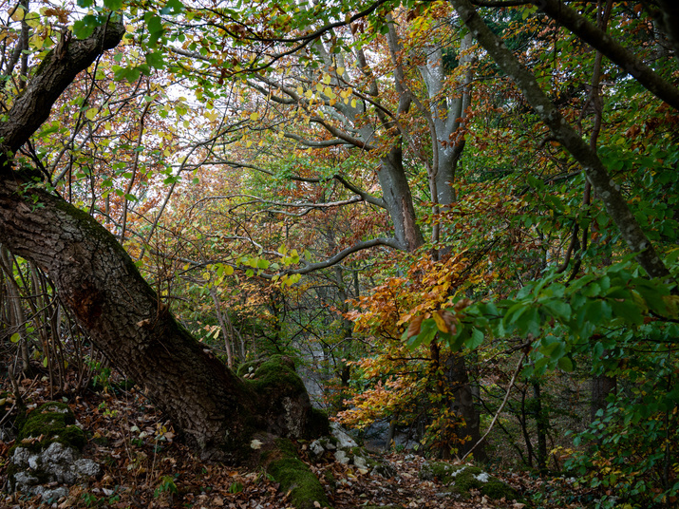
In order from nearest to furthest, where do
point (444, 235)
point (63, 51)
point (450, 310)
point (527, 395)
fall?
point (450, 310) < point (63, 51) < point (444, 235) < point (527, 395)

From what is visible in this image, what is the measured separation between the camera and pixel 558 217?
10.6ft

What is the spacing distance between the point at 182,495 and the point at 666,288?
13.3 ft

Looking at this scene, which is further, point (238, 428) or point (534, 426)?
point (534, 426)

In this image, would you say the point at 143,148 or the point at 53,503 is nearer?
the point at 53,503

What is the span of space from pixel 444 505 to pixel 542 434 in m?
5.00

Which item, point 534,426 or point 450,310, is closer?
point 450,310

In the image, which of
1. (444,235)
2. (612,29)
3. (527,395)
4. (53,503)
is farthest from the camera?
(527,395)

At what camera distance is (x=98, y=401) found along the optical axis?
526cm

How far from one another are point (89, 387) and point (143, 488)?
73.3 inches

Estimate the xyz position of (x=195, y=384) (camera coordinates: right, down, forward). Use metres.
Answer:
(-1.43, 1.29, 4.59)

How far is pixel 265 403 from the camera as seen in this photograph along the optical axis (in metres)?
5.15

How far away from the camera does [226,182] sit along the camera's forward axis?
50.7 feet

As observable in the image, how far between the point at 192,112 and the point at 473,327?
7821 mm

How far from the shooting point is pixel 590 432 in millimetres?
4210

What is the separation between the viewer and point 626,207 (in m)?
2.25

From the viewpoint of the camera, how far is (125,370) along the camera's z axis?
451 cm

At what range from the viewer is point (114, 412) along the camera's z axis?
4.96 metres

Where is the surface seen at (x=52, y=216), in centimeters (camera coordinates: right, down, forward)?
(-263, -34, 436)

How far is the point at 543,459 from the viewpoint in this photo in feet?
29.0

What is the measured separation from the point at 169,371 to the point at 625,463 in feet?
15.4

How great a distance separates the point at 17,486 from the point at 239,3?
459 centimetres

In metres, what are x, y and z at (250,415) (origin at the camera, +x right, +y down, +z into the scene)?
(-0.95, 1.72, 4.91)
